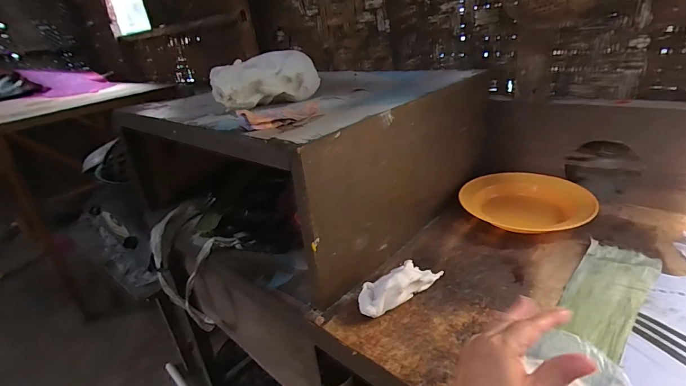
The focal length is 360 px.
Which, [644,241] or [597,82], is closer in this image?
[644,241]

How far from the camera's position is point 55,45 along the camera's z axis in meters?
2.024

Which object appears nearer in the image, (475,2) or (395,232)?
(395,232)

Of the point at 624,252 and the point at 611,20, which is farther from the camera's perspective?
the point at 611,20

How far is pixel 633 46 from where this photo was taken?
0.736m

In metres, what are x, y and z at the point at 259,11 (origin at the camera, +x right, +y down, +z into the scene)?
(-0.288, -0.626, 1.256)

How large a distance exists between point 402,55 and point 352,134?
0.704 m

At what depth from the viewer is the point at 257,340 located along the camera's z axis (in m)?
0.762

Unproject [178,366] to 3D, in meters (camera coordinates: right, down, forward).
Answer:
(-0.608, 0.641, 1.346)

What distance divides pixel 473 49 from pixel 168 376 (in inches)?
58.44

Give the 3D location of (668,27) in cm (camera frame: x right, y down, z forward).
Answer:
(61.7, -31.3, 69.0)

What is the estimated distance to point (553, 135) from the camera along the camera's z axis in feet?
2.366

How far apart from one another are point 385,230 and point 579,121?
437mm

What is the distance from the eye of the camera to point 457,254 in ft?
1.932

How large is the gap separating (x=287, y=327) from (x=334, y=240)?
21.0cm

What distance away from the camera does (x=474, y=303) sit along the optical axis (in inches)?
19.40

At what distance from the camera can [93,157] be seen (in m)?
1.256

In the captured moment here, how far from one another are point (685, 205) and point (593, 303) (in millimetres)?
319

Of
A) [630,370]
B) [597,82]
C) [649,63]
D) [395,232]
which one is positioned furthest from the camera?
[597,82]

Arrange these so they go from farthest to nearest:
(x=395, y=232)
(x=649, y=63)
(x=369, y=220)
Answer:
(x=649, y=63) > (x=395, y=232) > (x=369, y=220)

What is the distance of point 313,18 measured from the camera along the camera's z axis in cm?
121.3

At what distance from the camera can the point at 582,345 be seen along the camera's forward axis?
393 mm

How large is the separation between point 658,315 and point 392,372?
1.070ft
